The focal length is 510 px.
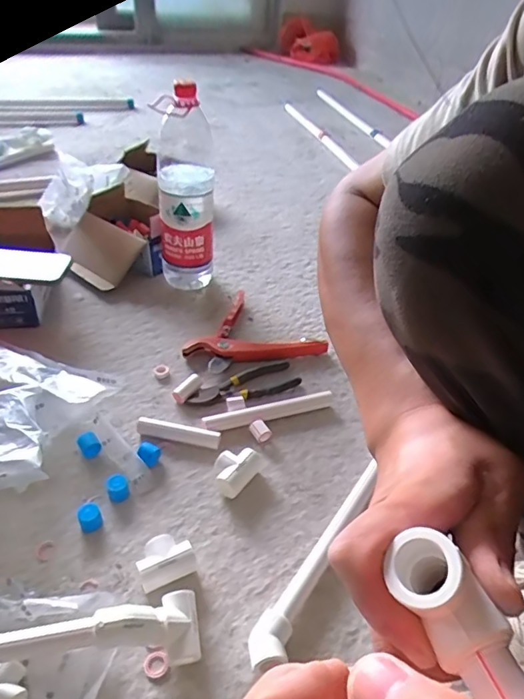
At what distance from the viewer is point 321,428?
0.675 metres

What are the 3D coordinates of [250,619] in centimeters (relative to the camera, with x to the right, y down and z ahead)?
(-1.1, 25.2, 47.8)

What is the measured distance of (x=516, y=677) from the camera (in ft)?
0.571

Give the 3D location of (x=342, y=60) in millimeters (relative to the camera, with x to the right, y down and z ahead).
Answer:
(382, -1374, 2432)

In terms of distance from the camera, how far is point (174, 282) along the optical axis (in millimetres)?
927

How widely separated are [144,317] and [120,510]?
353 mm

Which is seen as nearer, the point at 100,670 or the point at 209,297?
the point at 100,670

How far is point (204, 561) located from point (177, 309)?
17.62 inches

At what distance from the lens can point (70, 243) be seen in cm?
92.7

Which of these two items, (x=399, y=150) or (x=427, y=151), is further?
(x=399, y=150)

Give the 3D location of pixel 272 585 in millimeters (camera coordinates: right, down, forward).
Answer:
(10, 233, 504)

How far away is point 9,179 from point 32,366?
0.753 meters

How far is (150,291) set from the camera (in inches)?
35.33

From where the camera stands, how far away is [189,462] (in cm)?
61.4

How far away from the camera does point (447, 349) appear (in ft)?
0.768

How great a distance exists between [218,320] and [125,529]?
39.7 cm

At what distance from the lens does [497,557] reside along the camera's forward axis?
0.204 meters

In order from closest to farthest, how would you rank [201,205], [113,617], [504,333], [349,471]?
1. [504,333]
2. [113,617]
3. [349,471]
4. [201,205]

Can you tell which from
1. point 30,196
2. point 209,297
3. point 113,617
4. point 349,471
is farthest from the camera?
point 30,196

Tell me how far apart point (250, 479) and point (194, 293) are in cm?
41.1

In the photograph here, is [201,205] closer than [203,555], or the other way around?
[203,555]

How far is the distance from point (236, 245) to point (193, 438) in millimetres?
526

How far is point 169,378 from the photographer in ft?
2.376
